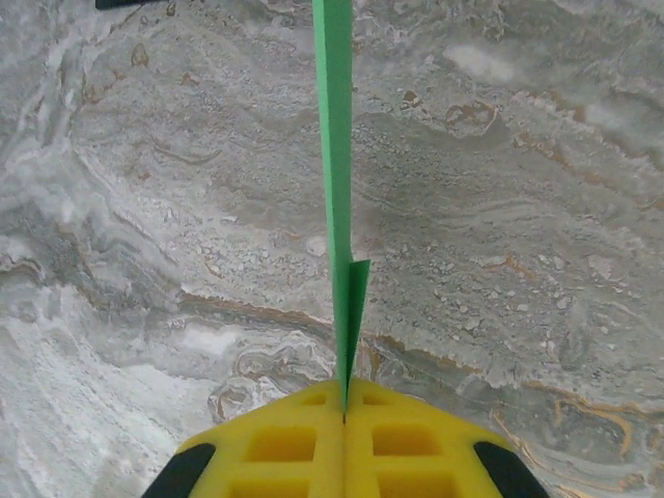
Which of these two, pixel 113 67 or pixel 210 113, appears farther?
pixel 113 67

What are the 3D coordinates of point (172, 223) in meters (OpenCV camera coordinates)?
(-0.096, -0.015, 0.237)

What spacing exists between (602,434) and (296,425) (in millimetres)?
155

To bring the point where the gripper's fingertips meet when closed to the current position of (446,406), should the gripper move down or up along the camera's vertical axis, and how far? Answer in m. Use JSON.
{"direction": "down", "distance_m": 0.036}

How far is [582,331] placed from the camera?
16.7 cm

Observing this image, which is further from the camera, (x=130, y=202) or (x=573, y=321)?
(x=130, y=202)

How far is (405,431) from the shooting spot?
70mm

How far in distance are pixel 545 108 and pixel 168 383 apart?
24.0 cm

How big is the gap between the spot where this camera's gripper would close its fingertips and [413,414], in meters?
0.025

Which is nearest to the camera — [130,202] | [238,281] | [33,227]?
[238,281]

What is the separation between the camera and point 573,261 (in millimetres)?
169

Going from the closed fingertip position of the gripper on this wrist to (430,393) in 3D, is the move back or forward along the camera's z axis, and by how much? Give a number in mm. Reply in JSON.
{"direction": "forward", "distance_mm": 93}

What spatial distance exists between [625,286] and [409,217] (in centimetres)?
9.3

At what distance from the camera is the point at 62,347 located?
262mm

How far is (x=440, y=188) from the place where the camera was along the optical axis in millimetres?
188

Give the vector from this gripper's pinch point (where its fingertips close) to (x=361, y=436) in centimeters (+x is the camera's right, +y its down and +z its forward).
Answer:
(0.3, -0.5, -2.8)

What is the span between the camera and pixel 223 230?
0.225 meters

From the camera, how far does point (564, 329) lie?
169 mm

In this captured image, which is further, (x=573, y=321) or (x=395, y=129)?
(x=395, y=129)

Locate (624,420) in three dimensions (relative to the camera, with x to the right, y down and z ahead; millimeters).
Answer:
(115, 69, 161)

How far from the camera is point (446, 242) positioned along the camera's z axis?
0.186m

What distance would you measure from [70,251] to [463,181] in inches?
9.70

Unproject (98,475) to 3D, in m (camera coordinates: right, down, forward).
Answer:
(-0.148, 0.140, 0.248)

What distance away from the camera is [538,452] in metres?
0.171

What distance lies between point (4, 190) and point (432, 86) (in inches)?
11.75

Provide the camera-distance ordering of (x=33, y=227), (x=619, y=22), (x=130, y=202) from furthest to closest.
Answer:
1. (x=33, y=227)
2. (x=130, y=202)
3. (x=619, y=22)

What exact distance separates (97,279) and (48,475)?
5.25 inches
